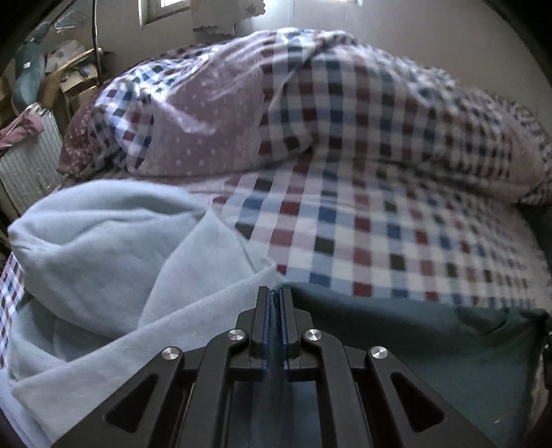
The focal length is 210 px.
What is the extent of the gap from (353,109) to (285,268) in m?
0.284

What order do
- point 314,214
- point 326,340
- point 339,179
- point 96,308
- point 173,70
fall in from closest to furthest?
point 326,340 → point 96,308 → point 314,214 → point 339,179 → point 173,70

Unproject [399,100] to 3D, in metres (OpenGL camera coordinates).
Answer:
(0.224, 0.243, -0.262)

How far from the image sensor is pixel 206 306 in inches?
4.26

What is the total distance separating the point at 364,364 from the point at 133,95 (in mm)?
540

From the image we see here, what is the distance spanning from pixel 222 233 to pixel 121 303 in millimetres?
94

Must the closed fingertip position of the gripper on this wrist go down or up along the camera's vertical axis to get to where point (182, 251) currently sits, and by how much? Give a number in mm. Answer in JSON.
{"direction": "up", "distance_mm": 26}

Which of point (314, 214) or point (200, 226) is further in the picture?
point (314, 214)

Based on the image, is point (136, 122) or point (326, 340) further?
point (136, 122)

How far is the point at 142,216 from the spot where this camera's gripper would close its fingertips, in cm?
11.0

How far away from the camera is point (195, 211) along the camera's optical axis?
177mm

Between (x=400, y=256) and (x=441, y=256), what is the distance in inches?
3.08

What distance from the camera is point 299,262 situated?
0.226 m

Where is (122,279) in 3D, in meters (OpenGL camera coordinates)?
(-0.096, -0.026, -0.111)

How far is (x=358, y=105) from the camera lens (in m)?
0.283

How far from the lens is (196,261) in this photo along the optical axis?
0.135 m

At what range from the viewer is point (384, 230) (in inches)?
10.08

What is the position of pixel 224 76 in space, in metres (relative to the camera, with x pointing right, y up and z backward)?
(-0.081, 0.281, -0.281)

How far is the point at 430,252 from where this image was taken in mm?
235

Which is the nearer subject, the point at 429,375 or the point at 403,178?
the point at 429,375

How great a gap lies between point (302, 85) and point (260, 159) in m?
0.146

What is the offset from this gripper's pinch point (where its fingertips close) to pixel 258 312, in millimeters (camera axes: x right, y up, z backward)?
(-6, 0, 35)

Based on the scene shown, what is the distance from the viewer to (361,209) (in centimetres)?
27.8

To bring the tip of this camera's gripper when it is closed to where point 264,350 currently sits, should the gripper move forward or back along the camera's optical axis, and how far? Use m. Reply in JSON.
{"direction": "back", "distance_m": 0.058}

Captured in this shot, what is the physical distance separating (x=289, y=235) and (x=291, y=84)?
24.3 cm

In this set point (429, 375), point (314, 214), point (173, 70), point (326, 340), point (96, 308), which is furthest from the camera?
point (173, 70)

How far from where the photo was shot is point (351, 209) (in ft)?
0.908
